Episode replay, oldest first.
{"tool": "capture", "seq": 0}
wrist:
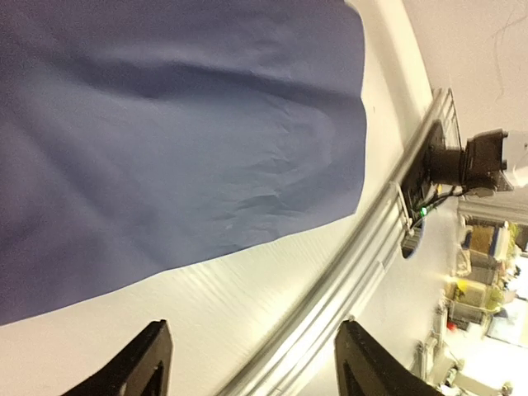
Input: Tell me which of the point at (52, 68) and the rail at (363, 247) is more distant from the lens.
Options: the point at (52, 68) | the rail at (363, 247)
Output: the rail at (363, 247)
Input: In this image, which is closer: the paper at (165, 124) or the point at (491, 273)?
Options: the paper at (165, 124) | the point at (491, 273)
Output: the paper at (165, 124)
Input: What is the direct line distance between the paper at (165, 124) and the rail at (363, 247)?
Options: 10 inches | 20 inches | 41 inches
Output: 10 inches
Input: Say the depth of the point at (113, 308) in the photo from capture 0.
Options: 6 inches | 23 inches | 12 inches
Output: 6 inches
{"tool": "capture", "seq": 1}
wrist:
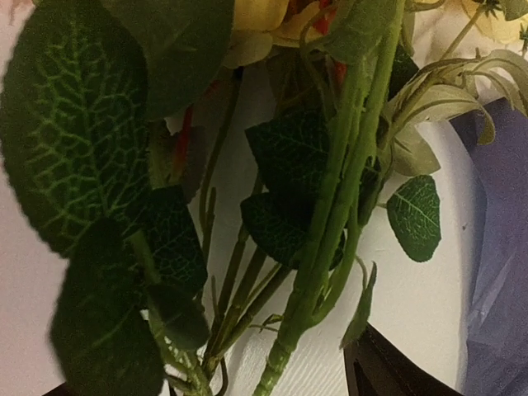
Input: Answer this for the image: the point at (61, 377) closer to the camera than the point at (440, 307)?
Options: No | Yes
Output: Yes
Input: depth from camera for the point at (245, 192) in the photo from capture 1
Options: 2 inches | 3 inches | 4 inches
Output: 4 inches
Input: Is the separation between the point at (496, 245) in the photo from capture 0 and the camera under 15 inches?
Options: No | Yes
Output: No
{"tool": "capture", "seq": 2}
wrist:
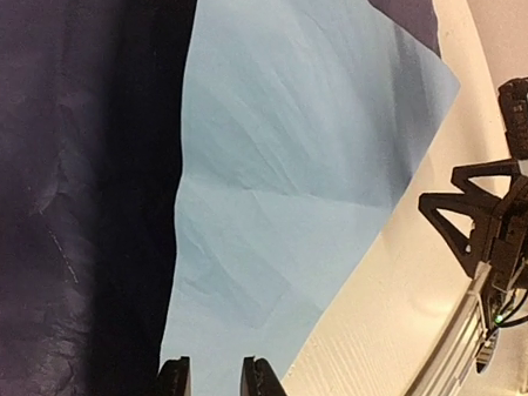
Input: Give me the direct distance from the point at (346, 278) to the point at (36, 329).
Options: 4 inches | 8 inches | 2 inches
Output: 8 inches
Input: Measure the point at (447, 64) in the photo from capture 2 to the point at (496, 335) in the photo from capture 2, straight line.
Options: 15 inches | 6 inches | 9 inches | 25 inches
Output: 15 inches
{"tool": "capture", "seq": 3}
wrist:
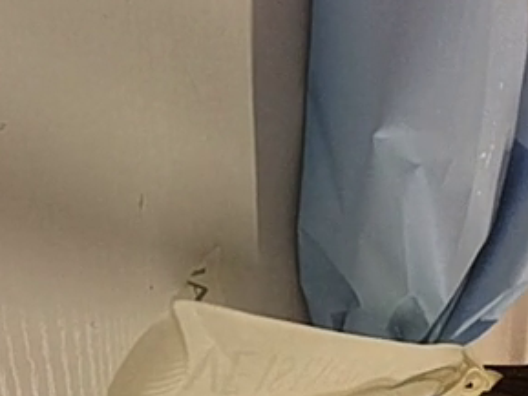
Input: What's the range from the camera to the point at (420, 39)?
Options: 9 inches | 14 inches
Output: 9 inches
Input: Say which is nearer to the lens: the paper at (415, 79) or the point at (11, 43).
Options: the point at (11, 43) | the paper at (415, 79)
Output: the point at (11, 43)
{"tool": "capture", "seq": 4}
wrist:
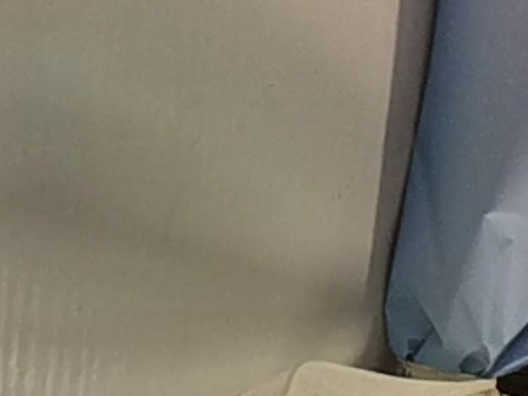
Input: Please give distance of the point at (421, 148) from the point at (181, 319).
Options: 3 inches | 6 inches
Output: 6 inches
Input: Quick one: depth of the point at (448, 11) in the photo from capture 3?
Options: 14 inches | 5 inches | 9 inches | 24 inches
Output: 9 inches
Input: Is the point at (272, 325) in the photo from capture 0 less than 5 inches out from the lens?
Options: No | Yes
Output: No
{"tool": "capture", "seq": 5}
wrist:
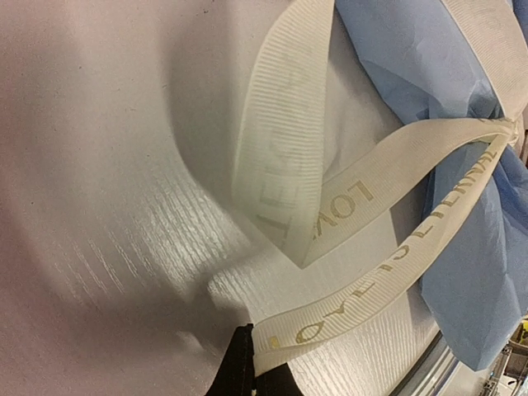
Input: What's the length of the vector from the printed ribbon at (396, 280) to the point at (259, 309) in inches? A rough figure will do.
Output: 2 inches.
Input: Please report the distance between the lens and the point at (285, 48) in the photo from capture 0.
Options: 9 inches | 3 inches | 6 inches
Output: 9 inches
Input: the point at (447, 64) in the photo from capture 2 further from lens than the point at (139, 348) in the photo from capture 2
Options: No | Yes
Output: Yes
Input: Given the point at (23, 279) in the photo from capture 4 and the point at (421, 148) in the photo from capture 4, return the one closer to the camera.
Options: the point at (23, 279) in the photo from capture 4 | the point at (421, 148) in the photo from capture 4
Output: the point at (23, 279) in the photo from capture 4
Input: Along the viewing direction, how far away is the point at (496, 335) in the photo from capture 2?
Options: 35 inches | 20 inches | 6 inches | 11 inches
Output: 20 inches
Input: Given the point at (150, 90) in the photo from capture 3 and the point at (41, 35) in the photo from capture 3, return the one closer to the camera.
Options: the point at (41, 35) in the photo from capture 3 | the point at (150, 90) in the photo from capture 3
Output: the point at (41, 35) in the photo from capture 3
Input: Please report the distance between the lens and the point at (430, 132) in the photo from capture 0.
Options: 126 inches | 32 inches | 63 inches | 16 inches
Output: 16 inches
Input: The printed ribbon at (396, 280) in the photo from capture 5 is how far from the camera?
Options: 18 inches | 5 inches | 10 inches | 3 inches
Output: 3 inches
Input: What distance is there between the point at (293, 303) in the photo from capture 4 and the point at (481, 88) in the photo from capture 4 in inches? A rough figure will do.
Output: 4 inches.
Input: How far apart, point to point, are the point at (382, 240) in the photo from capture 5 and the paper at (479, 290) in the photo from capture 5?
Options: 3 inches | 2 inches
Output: 2 inches
